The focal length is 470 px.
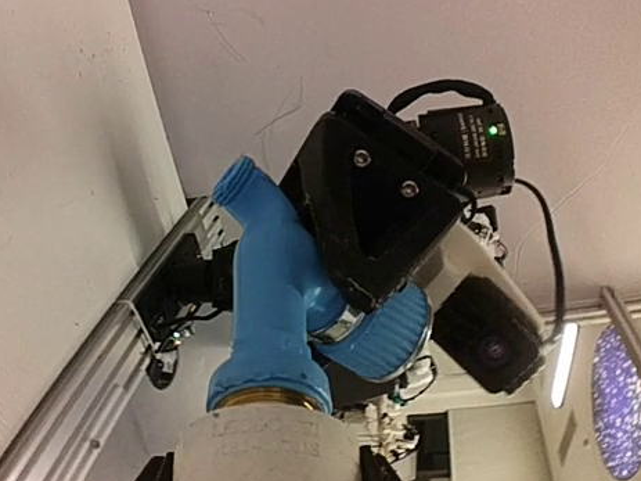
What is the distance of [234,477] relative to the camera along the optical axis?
68mm

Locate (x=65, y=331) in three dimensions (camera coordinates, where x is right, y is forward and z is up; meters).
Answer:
(-0.271, 0.448, -0.100)

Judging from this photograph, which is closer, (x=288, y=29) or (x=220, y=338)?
(x=288, y=29)

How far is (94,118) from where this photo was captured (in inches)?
20.71

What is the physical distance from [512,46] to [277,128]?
38.6 cm

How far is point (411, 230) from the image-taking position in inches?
6.40

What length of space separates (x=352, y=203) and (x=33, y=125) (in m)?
0.410

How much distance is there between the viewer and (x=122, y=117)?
0.589 m

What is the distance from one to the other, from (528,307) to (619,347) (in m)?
3.292

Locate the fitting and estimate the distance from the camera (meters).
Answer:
[263, 478], 0.068 meters

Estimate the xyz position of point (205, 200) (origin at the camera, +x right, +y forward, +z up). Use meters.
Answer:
(-0.198, 0.797, 0.070)

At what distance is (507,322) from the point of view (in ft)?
0.645

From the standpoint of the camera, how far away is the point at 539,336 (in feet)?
0.635

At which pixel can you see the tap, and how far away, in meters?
[272, 300], 0.112 meters

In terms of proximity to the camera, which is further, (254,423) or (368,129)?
(368,129)

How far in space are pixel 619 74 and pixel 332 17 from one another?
17.93 inches

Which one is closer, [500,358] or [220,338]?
[500,358]

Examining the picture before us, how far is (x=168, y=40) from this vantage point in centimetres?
66.6

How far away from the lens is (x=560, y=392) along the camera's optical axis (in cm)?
425.7
